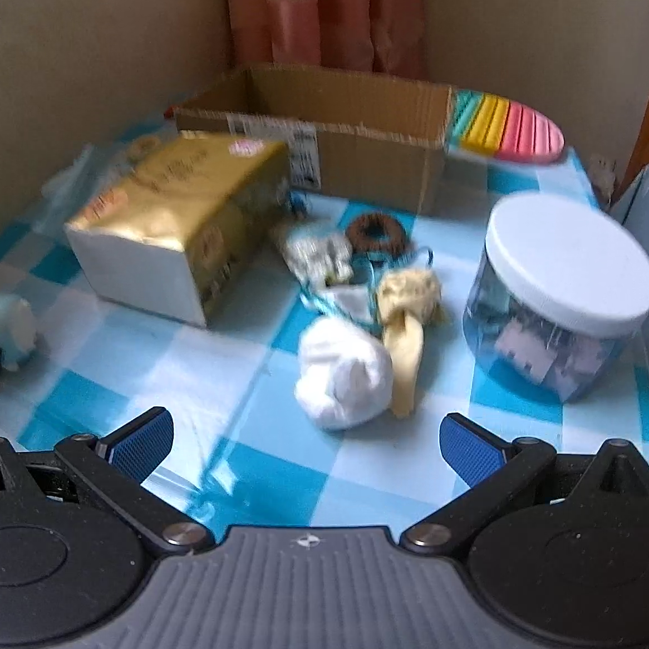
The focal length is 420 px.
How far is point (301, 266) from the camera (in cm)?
24.5
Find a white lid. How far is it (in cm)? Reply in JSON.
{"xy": [568, 261], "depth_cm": 16.8}
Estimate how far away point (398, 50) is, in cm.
79.7
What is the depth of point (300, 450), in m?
0.19
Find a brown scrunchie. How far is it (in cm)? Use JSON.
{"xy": [373, 231], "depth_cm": 28.5}
